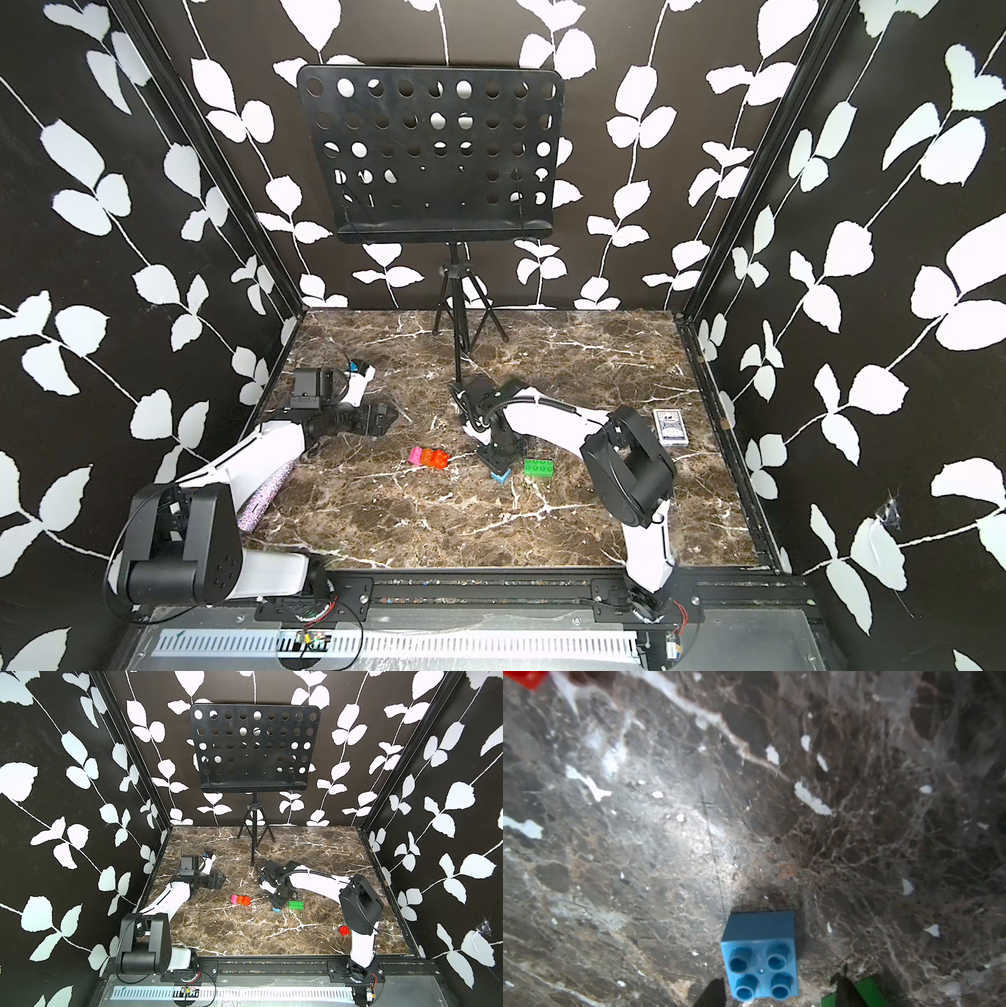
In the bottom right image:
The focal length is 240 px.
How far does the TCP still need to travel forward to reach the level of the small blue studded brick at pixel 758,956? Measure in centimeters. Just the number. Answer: 1.2
